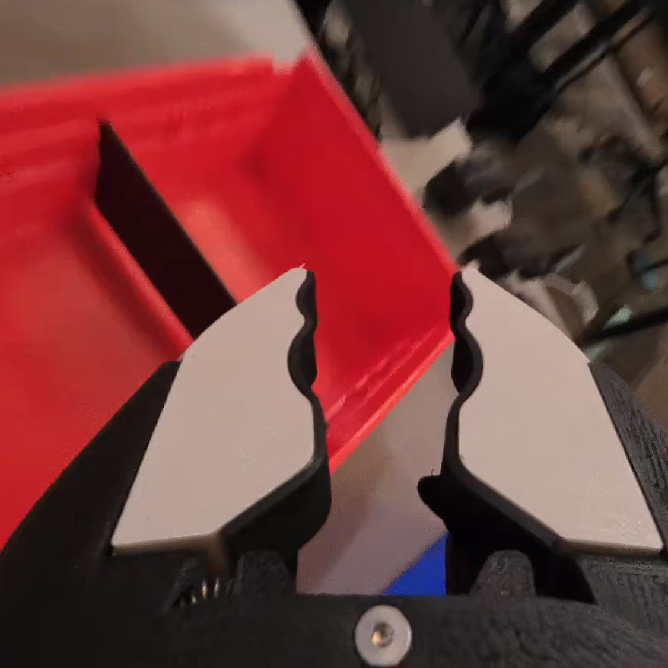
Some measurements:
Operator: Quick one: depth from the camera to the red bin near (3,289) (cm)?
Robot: 28.4 cm from the camera.
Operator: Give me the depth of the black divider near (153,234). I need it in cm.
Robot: I'd say 27.6 cm.
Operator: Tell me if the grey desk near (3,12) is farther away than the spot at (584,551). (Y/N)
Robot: Y.
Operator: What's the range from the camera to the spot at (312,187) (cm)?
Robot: Its depth is about 36.6 cm.
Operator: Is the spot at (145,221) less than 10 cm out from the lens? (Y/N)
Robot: N.
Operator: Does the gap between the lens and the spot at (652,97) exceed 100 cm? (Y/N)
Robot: Y.
